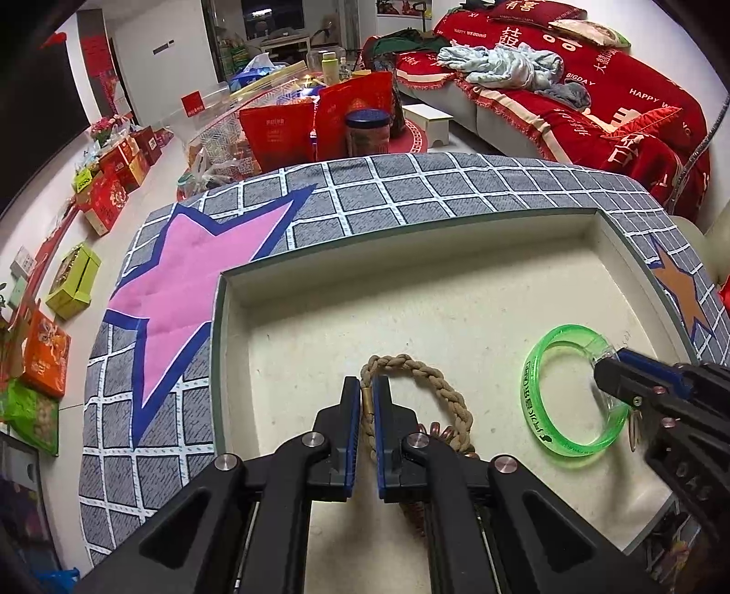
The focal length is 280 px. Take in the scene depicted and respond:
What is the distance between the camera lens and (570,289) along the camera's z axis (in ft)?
0.536

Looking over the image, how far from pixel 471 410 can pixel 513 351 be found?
0.043m

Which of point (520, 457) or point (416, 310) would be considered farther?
point (416, 310)

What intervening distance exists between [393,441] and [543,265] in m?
0.170

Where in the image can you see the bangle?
(534, 402)

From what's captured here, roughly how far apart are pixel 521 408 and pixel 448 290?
0.080 metres

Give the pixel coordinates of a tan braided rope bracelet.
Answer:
(438, 379)

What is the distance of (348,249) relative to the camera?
0.148 metres

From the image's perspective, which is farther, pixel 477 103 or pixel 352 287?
pixel 477 103

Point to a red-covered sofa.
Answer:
(593, 92)

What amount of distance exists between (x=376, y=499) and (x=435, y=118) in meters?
1.618

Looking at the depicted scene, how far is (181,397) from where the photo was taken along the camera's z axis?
0.444ft

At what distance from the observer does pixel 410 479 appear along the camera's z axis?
64mm

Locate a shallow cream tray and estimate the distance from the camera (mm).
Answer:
(411, 293), 164 mm

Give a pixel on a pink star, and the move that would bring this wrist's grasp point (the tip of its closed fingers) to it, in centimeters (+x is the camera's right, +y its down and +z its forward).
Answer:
[183,283], offset (-14.1, -5.7, 5.0)

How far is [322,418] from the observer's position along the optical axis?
0.091 meters

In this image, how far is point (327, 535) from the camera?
0.098m

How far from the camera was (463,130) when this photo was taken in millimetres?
1360

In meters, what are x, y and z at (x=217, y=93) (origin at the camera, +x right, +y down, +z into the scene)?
(-0.361, -0.524, 0.449)

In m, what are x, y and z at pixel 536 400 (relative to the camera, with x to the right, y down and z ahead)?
(0.081, 0.042, 0.113)

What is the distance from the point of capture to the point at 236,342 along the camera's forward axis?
0.136m

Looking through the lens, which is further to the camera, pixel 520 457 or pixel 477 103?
pixel 477 103
